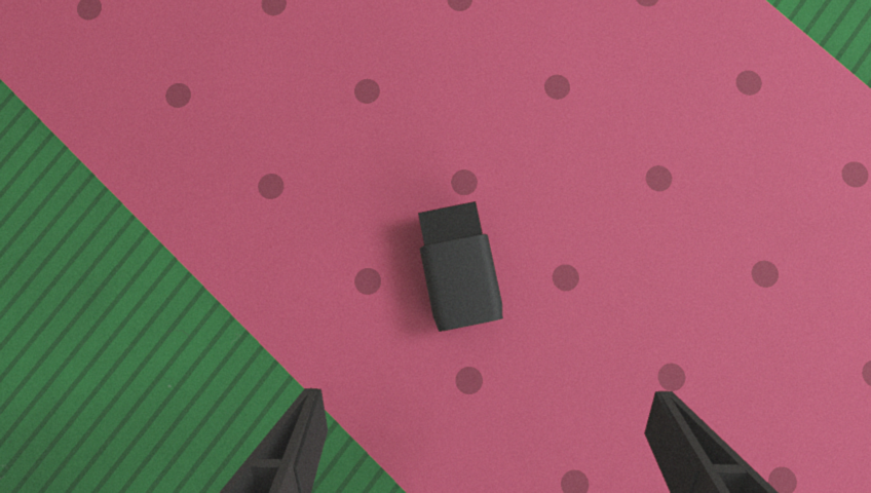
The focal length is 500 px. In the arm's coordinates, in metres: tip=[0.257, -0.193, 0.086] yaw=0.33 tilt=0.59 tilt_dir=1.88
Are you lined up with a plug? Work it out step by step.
Plug: pixel (459, 268)
Spot straight below the gripper: (469, 370)
Offset right in the picture ≈ -0.004 m
Offset up in the picture ≈ 0.041 m
Picture right, in the arm's axes = (cos(yaw), sin(yaw)) = (cos(0.33), sin(0.33)) = (0.946, 0.324)
Picture up, in the arm's axes = (-sin(yaw), cos(yaw)) = (-0.324, 0.946)
Move = offset right × picture right + offset up × picture up = -0.004 × (0.946, 0.324) + 0.041 × (-0.324, 0.946) = (-0.017, 0.037) m
New position = tip + move = (0.257, -0.193) + (-0.017, 0.037) = (0.240, -0.156) m
Distance to move = √((-0.017)² + 0.037²) = 0.041 m
Lined up (within 0.02 m)? 0.041 ≥ 0.02, so no
